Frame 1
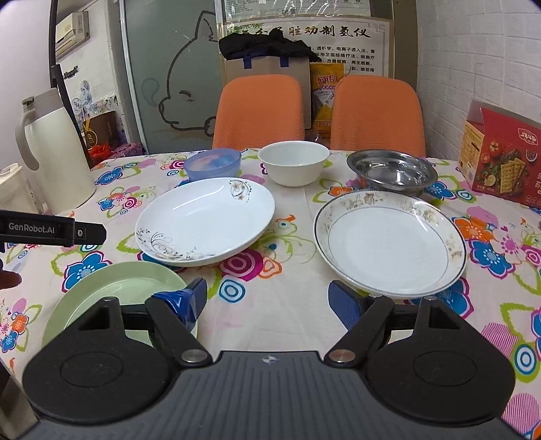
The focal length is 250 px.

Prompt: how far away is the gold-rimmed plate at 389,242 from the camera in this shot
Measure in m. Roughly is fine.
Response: 0.28 m

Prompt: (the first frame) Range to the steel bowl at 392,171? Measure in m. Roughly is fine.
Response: 0.38 m

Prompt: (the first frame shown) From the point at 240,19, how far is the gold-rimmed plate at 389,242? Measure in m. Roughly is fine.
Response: 1.43 m

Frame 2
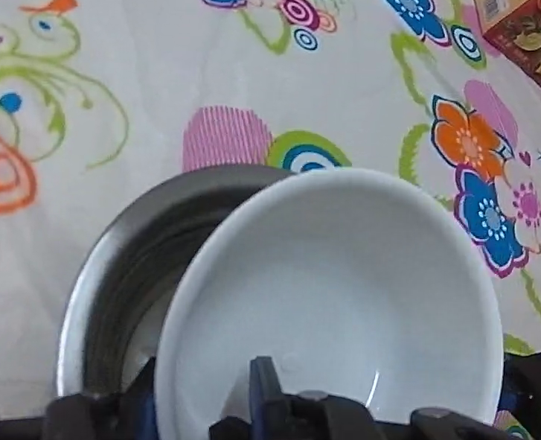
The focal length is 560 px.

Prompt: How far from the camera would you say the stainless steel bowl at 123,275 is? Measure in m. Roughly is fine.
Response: 0.16 m

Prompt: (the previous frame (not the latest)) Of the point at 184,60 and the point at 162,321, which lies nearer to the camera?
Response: the point at 162,321

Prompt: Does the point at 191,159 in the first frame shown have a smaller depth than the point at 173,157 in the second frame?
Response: no

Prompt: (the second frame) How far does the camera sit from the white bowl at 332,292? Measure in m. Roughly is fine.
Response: 0.17 m

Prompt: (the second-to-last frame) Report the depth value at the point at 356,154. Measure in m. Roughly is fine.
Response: 0.39 m

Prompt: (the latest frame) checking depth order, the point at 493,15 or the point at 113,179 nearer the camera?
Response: the point at 113,179

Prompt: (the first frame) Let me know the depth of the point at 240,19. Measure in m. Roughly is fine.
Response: 1.07 m

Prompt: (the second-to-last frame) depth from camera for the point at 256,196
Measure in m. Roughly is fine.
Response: 0.35 m

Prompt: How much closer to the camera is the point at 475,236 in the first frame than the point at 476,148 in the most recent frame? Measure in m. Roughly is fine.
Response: 0.10 m

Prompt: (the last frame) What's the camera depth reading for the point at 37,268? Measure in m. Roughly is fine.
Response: 0.18 m

